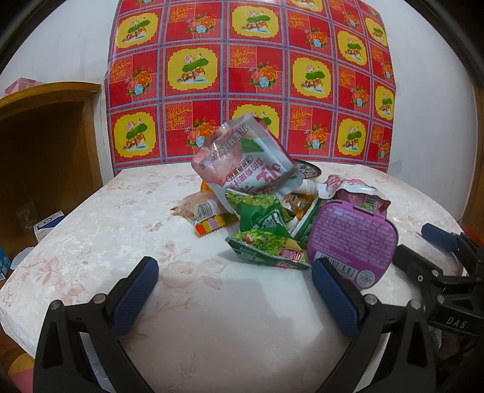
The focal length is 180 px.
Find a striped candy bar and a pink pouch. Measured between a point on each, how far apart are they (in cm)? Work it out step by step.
Striped candy bar: at (212, 225), depth ≈ 15.6 cm
Pink pouch: at (248, 160), depth ≈ 13.2 cm
Offset across the image ≈ 5.8 cm
Depth offset = 15.6 − 13.2 = 2.4 cm
Straight-line distance = √(offset across the image² + depth offset²) = √(5.8² + 2.4²) = 6.3 cm
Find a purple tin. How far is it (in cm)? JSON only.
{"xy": [351, 239], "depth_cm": 9.3}
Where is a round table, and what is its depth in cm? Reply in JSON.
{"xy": [212, 317], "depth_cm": 8.5}
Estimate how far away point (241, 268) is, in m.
0.120
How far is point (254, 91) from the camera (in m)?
0.367
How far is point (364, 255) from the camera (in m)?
0.086
